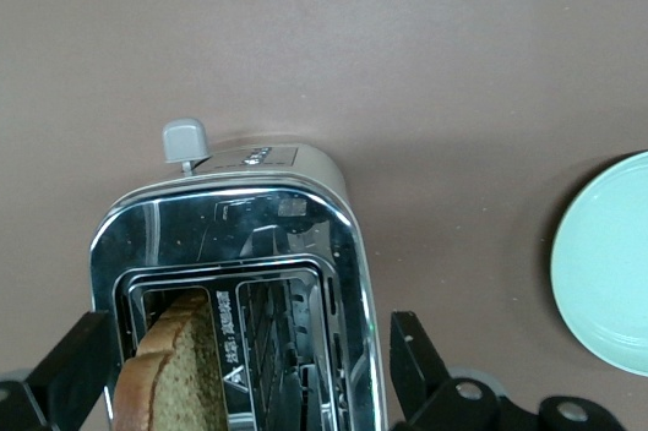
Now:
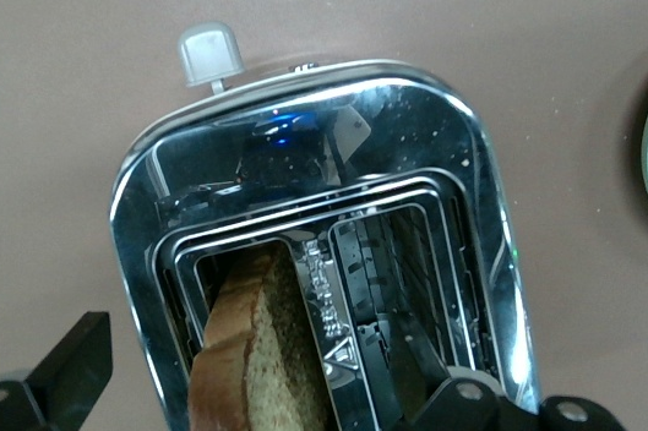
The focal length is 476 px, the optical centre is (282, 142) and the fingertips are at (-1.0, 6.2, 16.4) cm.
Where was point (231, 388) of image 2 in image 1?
[144, 385]
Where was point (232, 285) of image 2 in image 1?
[169, 314]
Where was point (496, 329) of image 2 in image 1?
[352, 381]
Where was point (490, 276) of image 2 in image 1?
[349, 339]
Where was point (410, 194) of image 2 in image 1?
[297, 269]
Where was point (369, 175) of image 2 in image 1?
[269, 252]
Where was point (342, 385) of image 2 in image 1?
[235, 401]
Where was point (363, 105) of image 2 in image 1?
[268, 204]
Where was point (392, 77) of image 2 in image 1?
[292, 188]
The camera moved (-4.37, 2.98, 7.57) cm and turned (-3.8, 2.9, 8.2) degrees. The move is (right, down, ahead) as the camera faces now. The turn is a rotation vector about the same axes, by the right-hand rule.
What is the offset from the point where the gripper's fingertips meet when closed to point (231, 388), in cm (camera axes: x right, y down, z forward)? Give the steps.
Match in image 1: (144, 385)
Lens distortion: small
Without the rotation = (144, 385) rotated by (3.8, -2.9, -8.2) degrees = (156, 368)
Parallax in x = 156 - 231 = -75 px
Pixels from centre = 156 - 282 = -126 px
Depth = (focal length * move right - pixels from centre * move ahead) / parallax = (476 * (-4.37) - (-126) * 7.57) / (-75) = (-2080.12 - (-953.82)) / (-75) = -1126.3 / (-75) = 15.0 cm
Right of the camera = (x - centre x) * depth / focal length = (231 - 282) * 15.0 / 476 = -1.6 cm
Down from the camera = (y - centre y) * depth / focal length = (388 - 142) * 15.0 / 476 = 7.8 cm
From the fingertips = (right, down, depth) - fingertips = (-1.6, 7.8, 15.0) - (-1.0, 6.2, 16.4) = (-0.6, 1.6, -1.4) cm
Between the fingers? maybe
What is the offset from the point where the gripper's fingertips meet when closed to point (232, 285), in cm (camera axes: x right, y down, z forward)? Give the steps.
Match in image 1: (169, 314)
Lens distortion: small
Without the rotation = (169, 314) rotated by (3.8, -2.9, -8.2) degrees = (169, 297)
Parallax in x = 169 - 232 = -63 px
Pixels from centre = 169 - 282 = -113 px
Depth = (focal length * move right - pixels from centre * move ahead) / parallax = (476 * (-4.37) - (-113) * 7.57) / (-63) = (-2080.12 - (-855.41)) / (-63) = -1224.71 / (-63) = 19.4 cm
Right of the camera = (x - centre x) * depth / focal length = (232 - 282) * 19.4 / 476 = -2.0 cm
Down from the camera = (y - centre y) * depth / focal length = (285 - 142) * 19.4 / 476 = 5.8 cm
From the fingertips = (right, down, depth) - fingertips = (-2.0, 5.8, 19.4) - (-1.0, 6.2, 16.4) = (-1.0, -0.4, 3.0) cm
Between the fingers? no
